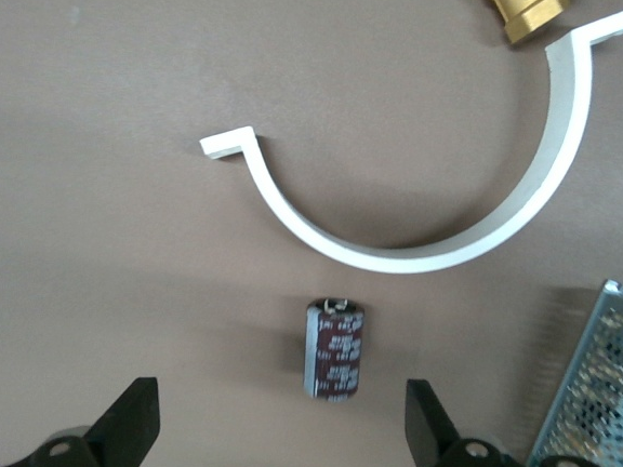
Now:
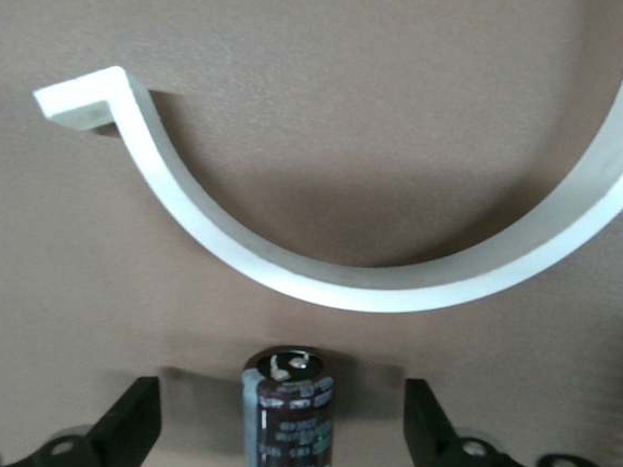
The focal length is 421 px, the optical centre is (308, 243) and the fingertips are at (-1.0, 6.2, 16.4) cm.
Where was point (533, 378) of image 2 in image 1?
[487, 324]
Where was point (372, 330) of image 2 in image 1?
[386, 288]
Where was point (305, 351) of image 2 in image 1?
[344, 300]
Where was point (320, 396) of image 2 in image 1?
[355, 323]
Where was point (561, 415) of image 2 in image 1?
[506, 349]
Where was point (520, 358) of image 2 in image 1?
[479, 310]
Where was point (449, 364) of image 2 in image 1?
[433, 313]
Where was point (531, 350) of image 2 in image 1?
[486, 305]
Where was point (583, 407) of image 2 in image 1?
[520, 343]
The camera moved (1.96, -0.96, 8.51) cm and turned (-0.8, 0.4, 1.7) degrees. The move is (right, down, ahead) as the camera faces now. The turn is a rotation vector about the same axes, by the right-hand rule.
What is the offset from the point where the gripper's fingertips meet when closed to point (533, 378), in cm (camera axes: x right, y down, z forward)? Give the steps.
In image 1: (487, 324)
Lens distortion: small
With the camera's turn undone = (487, 324) rotated by (0.8, -0.4, -1.7) degrees = (485, 312)
Shift in y = 312 - 378 = -66 px
Pixels from centre = 312 - 243 = 69 px
Depth = (focal length * move down - pixels from centre * move ahead) / shift = (421 * (-0.96) - 69 * 8.51) / (-66) = (-404.16 - 587.19) / (-66) = -991.35 / (-66) = 15.0 cm
Right of the camera = (x - centre x) * depth / focal length = (533 - 308) * 15.0 / 421 = 8.0 cm
Down from the camera = (y - centre y) * depth / focal length = (378 - 243) * 15.0 / 421 = 4.8 cm
From the fingertips = (right, down, depth) - fingertips = (8.0, 4.8, 15.0) - (-1.0, 6.2, 16.4) = (9.0, -1.4, -1.4) cm
Between the fingers? no
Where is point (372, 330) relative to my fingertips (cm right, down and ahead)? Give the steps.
In image 1: (386, 288)
Lens distortion: small
With the camera's turn undone = (386, 288) rotated by (0.8, -0.4, -1.7) degrees = (384, 280)
Shift in y = 280 - 330 = -50 px
Pixels from centre = 280 - 243 = 37 px
Depth = (focal length * move down - pixels from centre * move ahead) / shift = (421 * (-0.96) - 37 * 8.51) / (-50) = (-404.16 - 314.87) / (-50) = -719.03 / (-50) = 14.4 cm
Right of the camera = (x - centre x) * depth / focal length = (372 - 308) * 14.4 / 421 = 2.2 cm
Down from the camera = (y - centre y) * depth / focal length = (330 - 243) * 14.4 / 421 = 3.0 cm
From the fingertips = (right, down, depth) - fingertips = (2.2, 3.0, 14.4) - (-1.0, 6.2, 16.4) = (3.2, -3.2, -2.0) cm
Between the fingers? no
